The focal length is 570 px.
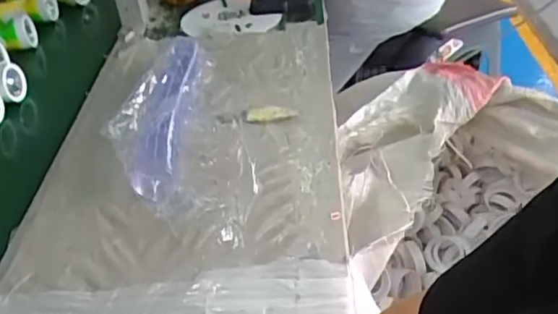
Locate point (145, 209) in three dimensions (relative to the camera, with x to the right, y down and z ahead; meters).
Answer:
(-0.127, 0.050, 0.548)

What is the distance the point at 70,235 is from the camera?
1.757 ft

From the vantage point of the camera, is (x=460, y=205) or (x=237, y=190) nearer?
(x=237, y=190)

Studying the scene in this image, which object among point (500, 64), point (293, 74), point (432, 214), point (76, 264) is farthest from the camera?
point (500, 64)

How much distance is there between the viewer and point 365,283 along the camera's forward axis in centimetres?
67.1

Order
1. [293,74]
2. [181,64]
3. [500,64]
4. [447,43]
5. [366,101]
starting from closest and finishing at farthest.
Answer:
[181,64] < [293,74] < [366,101] < [447,43] < [500,64]

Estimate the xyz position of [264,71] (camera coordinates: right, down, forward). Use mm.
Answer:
(-17, -100, 678)

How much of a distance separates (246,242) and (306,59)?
0.808ft

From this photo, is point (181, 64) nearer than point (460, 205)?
Yes

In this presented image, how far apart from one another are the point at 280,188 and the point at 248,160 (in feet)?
0.18

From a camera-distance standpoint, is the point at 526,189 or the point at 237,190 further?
the point at 526,189

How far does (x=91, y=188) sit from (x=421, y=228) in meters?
0.50

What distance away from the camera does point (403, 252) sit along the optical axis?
78.7 centimetres

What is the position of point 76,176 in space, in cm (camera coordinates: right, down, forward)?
(-20.1, 2.0, 56.8)

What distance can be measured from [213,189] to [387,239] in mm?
216

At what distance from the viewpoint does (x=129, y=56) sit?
0.69m

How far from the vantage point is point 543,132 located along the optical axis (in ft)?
2.34

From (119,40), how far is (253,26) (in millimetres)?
163

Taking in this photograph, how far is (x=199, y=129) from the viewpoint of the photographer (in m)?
0.58

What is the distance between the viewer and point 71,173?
0.57 metres

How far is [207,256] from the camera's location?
520mm

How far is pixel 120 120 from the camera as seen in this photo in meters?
0.57

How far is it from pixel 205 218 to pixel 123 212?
80mm
